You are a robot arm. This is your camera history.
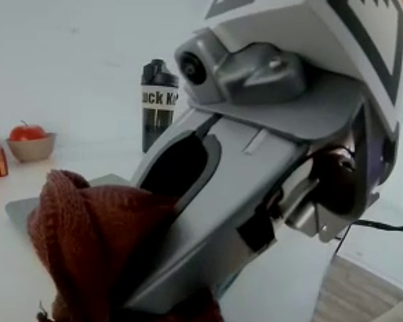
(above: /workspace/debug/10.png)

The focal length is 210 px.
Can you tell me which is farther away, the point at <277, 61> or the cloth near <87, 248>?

the point at <277, 61>

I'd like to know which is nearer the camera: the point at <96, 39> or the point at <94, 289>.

the point at <94, 289>

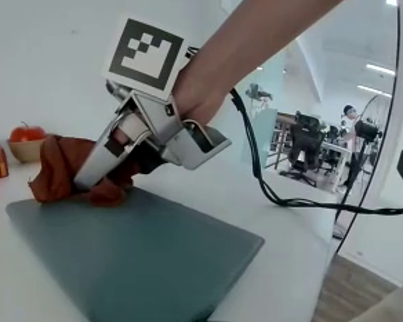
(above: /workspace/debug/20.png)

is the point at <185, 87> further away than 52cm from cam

no

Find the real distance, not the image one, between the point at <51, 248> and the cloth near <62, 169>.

10.0cm

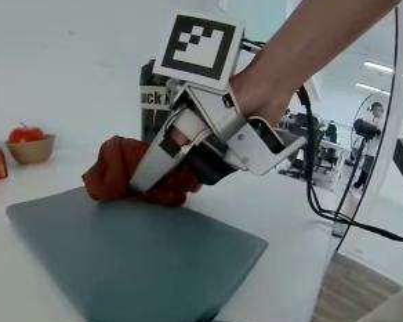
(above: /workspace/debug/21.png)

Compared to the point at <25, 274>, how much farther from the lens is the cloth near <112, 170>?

10.7cm

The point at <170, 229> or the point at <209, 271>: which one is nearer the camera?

the point at <209, 271>

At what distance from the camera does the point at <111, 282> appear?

9.4cm

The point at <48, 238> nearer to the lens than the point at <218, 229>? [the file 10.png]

yes

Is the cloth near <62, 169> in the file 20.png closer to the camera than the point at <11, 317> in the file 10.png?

no

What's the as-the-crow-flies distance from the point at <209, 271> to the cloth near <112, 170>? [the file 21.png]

14.8cm

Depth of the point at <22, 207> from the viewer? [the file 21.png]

13.5cm

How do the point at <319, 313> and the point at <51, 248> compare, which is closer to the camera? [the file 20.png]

the point at <51, 248>

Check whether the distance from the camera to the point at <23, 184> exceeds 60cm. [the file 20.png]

no

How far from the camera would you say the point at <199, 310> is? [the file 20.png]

9.3cm

